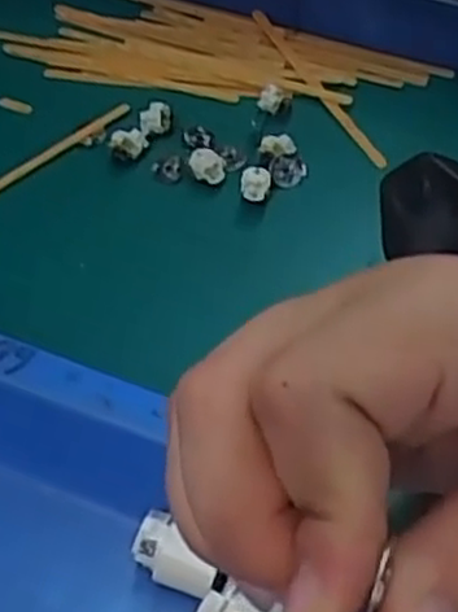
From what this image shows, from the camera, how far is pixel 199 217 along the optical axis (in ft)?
1.316

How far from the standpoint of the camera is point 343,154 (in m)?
0.418

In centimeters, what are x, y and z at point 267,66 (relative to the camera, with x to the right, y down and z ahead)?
(1.9, -12.0, 45.6)

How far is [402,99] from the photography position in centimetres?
44.7

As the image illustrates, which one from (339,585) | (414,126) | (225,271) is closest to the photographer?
(339,585)

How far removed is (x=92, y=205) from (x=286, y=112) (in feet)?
0.333

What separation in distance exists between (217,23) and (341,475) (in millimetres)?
379

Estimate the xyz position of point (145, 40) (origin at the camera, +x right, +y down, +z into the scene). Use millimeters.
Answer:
(-43, -138, 474)

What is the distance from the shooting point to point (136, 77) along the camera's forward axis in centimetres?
45.2

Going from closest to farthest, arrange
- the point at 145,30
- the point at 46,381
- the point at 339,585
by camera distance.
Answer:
the point at 339,585
the point at 46,381
the point at 145,30

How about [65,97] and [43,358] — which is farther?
[65,97]

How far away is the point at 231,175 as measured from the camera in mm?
410

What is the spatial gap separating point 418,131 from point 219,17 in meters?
0.130

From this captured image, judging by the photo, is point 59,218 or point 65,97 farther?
point 65,97

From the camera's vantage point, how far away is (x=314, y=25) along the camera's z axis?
18.43 inches

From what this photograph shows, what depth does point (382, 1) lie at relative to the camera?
43.4cm

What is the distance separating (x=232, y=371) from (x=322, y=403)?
19 mm

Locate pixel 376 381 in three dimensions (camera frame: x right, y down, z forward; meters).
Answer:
(0.024, 0.012, 0.149)

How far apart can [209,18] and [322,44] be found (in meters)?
0.063

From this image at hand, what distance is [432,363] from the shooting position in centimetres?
15.2

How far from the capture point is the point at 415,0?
42.5cm

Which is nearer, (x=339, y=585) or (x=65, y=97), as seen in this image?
(x=339, y=585)
